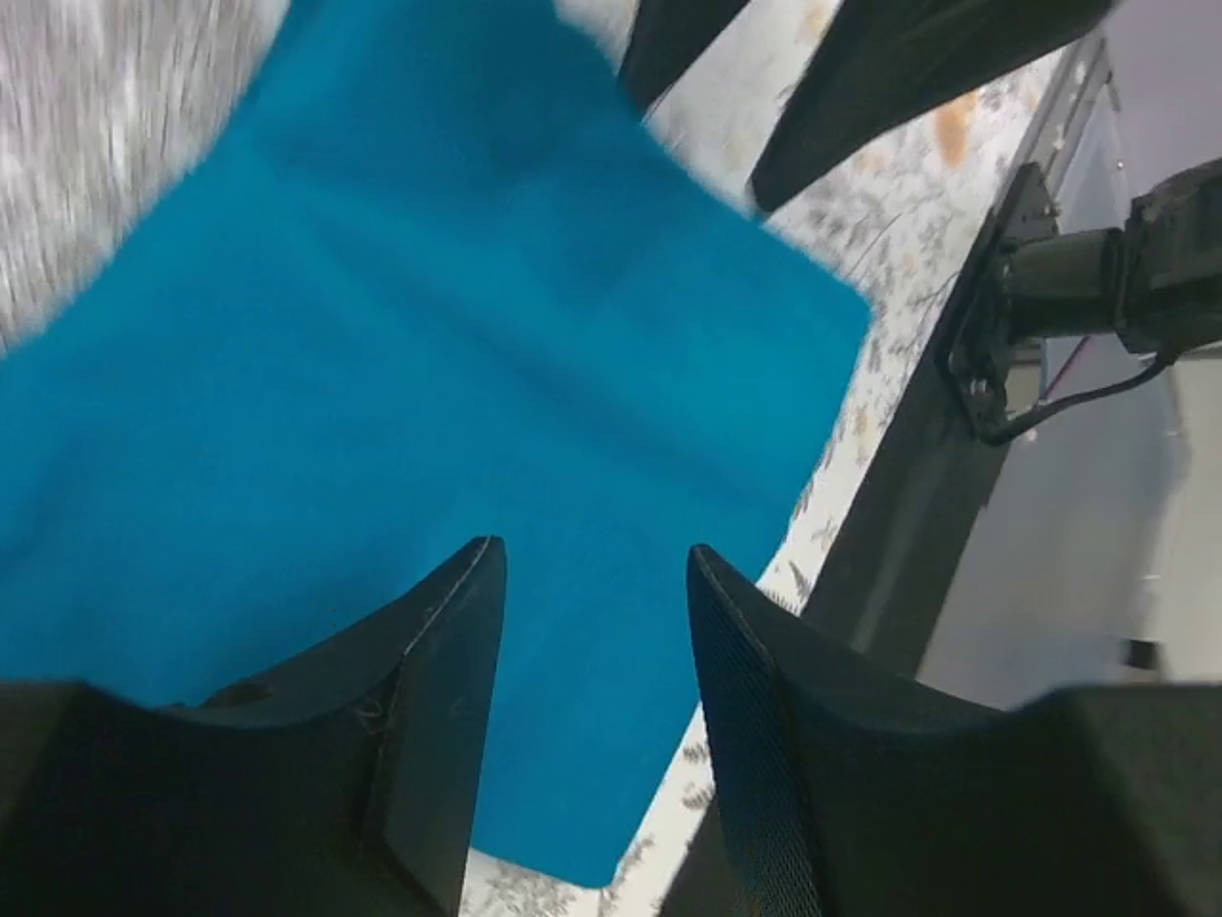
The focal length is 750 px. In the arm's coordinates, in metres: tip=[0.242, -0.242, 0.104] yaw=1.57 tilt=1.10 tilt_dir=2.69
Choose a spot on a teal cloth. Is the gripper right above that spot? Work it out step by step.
Teal cloth: at (434, 310)
Going straight down, the gripper lands at: (422, 542)
Offset right in the picture: about 0.000 m
Offset up in the picture: about 0.062 m
Picture right, in the arm's axes = (cos(yaw), sin(yaw)) = (cos(1.57), sin(1.57)) = (0.001, 1.000)
Picture up, in the arm's axes = (-sin(yaw), cos(yaw)) = (-1.000, 0.001)
Move = offset right * picture right + offset up * picture up = 0.000 * (0.001, 1.000) + 0.062 * (-1.000, 0.001) = (-0.062, 0.000) m
Target = tip + move = (0.242, -0.242) + (-0.062, 0.000) = (0.180, -0.242) m
Length of the move = sqrt((-0.062)^2 + 0.000^2) = 0.062 m
Lined up (within 0.02 m)? 0.062 >= 0.02, so no
